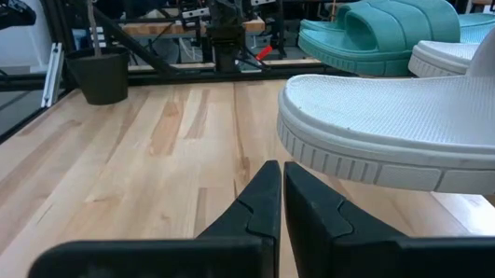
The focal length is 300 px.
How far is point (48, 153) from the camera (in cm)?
44.9
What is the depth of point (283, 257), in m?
0.275
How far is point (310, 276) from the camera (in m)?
0.073
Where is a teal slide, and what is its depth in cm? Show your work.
Location: (388, 21)
Edge pixels: (300, 34), (461, 34)
Apparent size = 461 - 300 = 161 px
True size ~ 15.5 cm
Distance from the camera = focal length * true size / apparent size = 300 * 15.5 / 161 = 28.9 cm
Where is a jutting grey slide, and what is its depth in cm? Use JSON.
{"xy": [454, 133], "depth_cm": 13.1}
